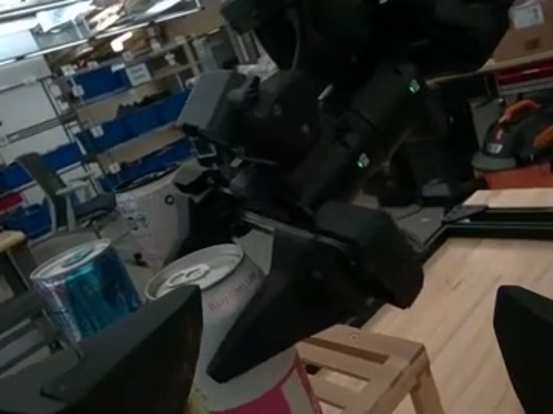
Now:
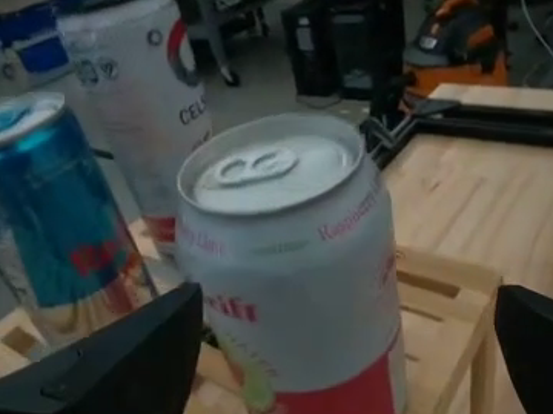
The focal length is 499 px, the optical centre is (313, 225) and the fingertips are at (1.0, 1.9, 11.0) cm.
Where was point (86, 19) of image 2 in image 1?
[130, 193]
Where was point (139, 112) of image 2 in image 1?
[160, 247]
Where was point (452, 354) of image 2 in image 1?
[368, 403]
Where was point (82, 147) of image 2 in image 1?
[120, 271]
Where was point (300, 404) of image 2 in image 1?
out of view
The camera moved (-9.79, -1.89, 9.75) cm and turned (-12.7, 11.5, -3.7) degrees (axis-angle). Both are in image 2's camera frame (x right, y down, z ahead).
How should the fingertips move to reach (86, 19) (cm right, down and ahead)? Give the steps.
Same point in image 1: (130, 193)
Lens distortion: small
With the camera's turn undone = (130, 193) rotated by (12.7, -11.5, 3.7) degrees = (0, 51)
Parallax in x = 0 − 86 = -86 px
Pixels from centre = 0 − 313 = -313 px
Depth = (focal length × move right − pixels from centre × move ahead) ÷ parallax = (499 × (-9.79) − (-313) × 9.75) ÷ (-86) = (-4885.21 − (-3051.75)) ÷ (-86) = -1833.46 ÷ (-86) = 21.3 cm
Right of the camera ≈ -9.8 cm
Down from the camera ≈ -9.0 cm
Offset = (right, down, depth) − fingertips = (-9.8, -9.0, 21.3) − (1.0, 1.9, 11.0) = (-10.8, -10.9, 10.3) cm
Is that point where the fingertips would close? no
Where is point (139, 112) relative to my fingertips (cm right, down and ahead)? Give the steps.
Same point in image 1: (160, 247)
Lens distortion: small
With the camera's turn undone = (160, 247) rotated by (12.7, -11.5, 3.7) degrees = (40, 117)
Parallax in x = 40 − 139 = -99 px
Pixels from centre = 40 − 313 = -273 px
Depth = (focal length × move right − pixels from centre × move ahead) ÷ parallax = (499 × (-9.79) − (-273) × 9.75) ÷ (-99) = (-4885.21 − (-2661.75)) ÷ (-99) = -2223.46 ÷ (-99) = 22.5 cm
Right of the camera = (x − centre x) × depth ÷ focal length = (139 − 313) × 22.5 ÷ 499 = -7.8 cm
Down from the camera = (y − centre y) × depth ÷ focal length = (112 − 225) × 22.5 ÷ 499 = -5.1 cm
Offset = (right, down, depth) − fingertips = (-7.8, -5.1, 22.5) − (1.0, 1.9, 11.0) = (-8.8, -7.0, 11.5) cm
Is that point where the fingertips would close? no
